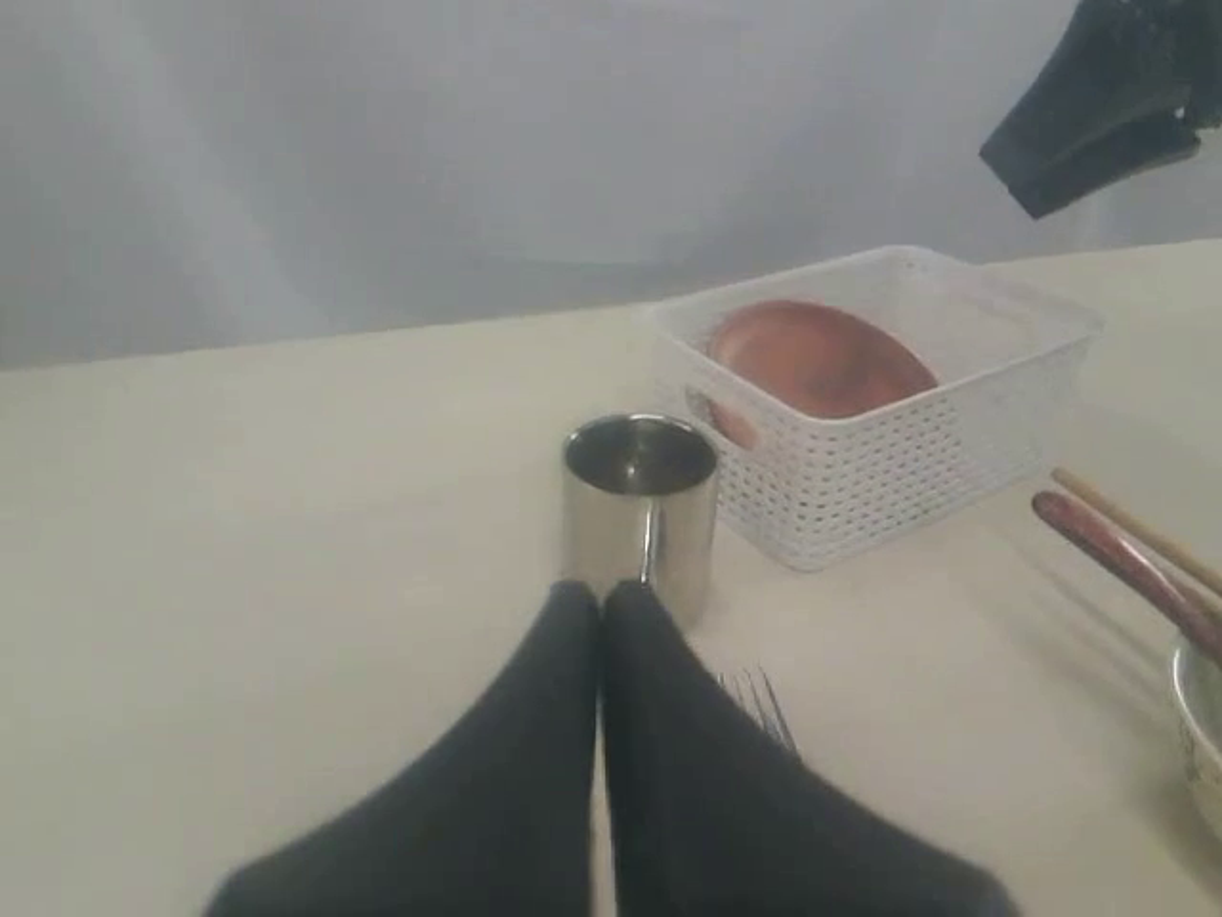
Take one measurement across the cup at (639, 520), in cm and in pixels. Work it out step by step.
True size ≈ 6.0 cm
Opposite edges: (564, 519), (713, 522)
Size in pixels = √((713 − 564)² + (522 − 519)²) = 149 px
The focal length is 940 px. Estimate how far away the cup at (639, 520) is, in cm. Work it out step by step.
Distance = focal length × true size ÷ size in pixels = 940 × 6.0 ÷ 149 = 37.9 cm
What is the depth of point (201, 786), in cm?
33.2
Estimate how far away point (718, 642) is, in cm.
39.8
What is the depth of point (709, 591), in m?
0.424
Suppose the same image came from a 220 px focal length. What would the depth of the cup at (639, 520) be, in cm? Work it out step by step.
Distance = focal length × true size ÷ size in pixels = 220 × 6.0 ÷ 149 = 8.9 cm
